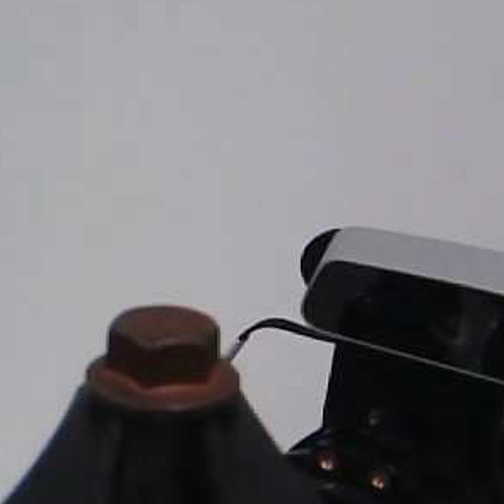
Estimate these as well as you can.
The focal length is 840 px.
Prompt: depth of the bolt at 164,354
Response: 9.9 centimetres

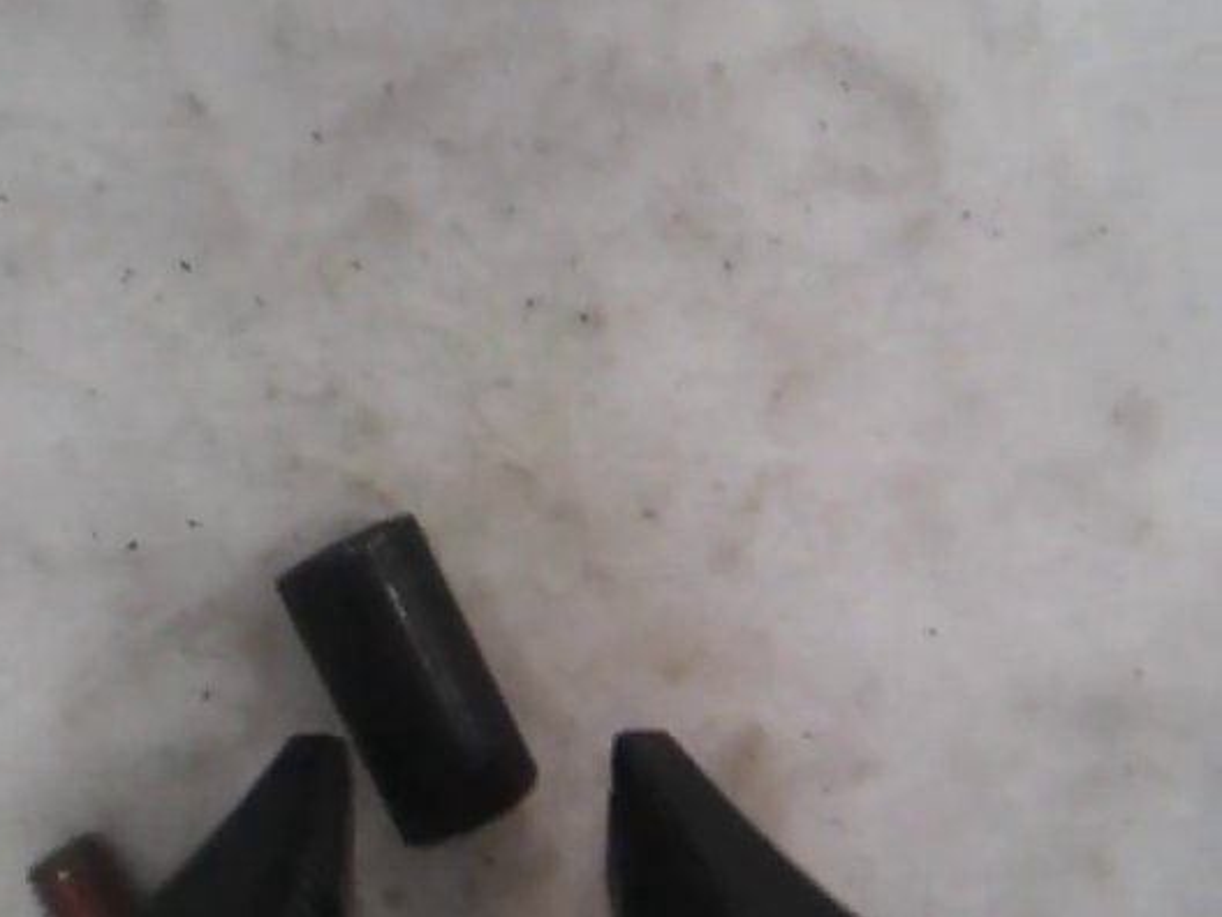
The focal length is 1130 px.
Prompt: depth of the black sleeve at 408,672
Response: 12.3 centimetres

